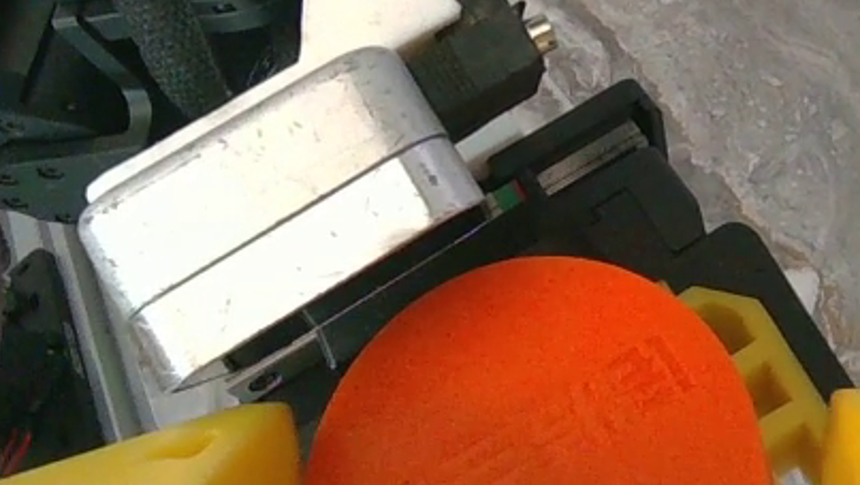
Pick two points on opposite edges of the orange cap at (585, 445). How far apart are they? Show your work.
True span: about 4.6 cm
Edge pixels: (314, 445), (760, 445)
Apparent span = 760 - 314 = 446 px
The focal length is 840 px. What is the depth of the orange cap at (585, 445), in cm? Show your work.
Distance from the camera = focal length * true span / apparent span = 840 * 4.6 / 446 = 8.7 cm
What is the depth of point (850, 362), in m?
0.32
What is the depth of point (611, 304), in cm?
9.1
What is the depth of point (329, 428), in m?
0.09
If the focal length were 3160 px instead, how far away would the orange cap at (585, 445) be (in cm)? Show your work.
Distance from the camera = focal length * true span / apparent span = 3160 * 4.6 / 446 = 32.6 cm
